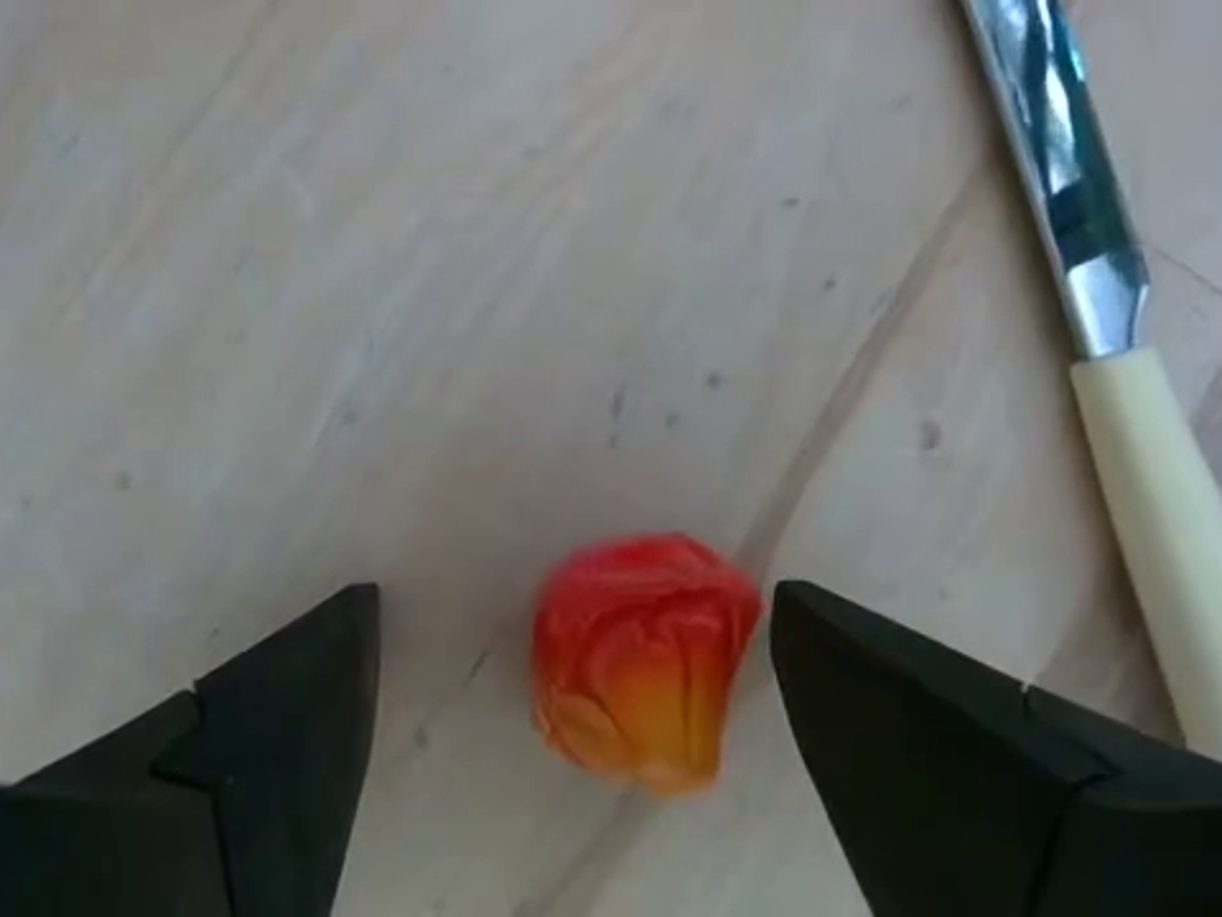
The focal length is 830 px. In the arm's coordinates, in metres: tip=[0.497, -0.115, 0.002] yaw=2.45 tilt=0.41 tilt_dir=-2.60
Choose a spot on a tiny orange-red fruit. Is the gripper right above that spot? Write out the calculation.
Tiny orange-red fruit: at (645, 655)
Where the gripper would land: (571, 610)
Offset right in the picture ≈ 0.003 m
Offset up in the picture ≈ -0.002 m
Picture right, in the arm's axes = (cos(yaw), sin(yaw)) = (cos(2.45), sin(2.45)) = (-0.770, 0.638)
Picture up, in the arm's axes = (-sin(yaw), cos(yaw)) = (-0.638, -0.770)
Move = offset right · picture right + offset up · picture up = 0.003 · (-0.770, 0.638) + (-0.002) · (-0.638, -0.770) = (-0.001, 0.003) m
New position = tip + move = (0.497, -0.115) + (-0.001, 0.003) = (0.496, -0.112) m
Distance to move = √((-0.001)² + 0.003²) = 0.003 m
Lined up (within 0.02 m)? 0.003 < 0.02, so yes
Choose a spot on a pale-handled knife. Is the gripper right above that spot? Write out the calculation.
Pale-handled knife: at (1139, 485)
Where the gripper would land: (571, 610)
Offset right in the picture ≈ 0.077 m
Offset up in the picture ≈ 0.017 m
Picture right, in the arm's axes = (cos(yaw), sin(yaw)) = (cos(2.45), sin(2.45)) = (-0.770, 0.638)
Picture up, in the arm's axes = (-sin(yaw), cos(yaw)) = (-0.638, -0.770)
Move = offset right · picture right + offset up · picture up = 0.077 · (-0.770, 0.638) + 0.017 · (-0.638, -0.770) = (-0.070, 0.036) m
New position = tip + move = (0.497, -0.115) + (-0.070, 0.036) = (0.427, -0.079) m
Distance to move = √((-0.070)² + 0.036²) = 0.079 m
Lined up (within 0.02 m)? 0.079 ≥ 0.02, so no
